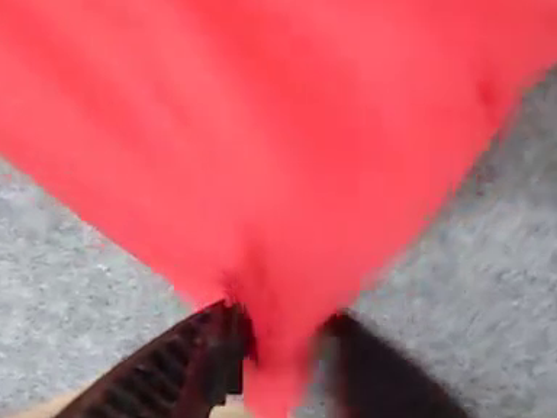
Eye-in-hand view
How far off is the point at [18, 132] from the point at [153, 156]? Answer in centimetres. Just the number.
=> 2.9
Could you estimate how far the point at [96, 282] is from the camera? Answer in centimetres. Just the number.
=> 17.1
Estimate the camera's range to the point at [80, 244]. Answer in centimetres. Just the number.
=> 16.4
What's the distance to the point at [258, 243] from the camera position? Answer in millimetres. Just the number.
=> 147
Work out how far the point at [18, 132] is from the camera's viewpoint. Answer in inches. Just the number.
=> 5.6
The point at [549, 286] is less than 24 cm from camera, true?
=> yes
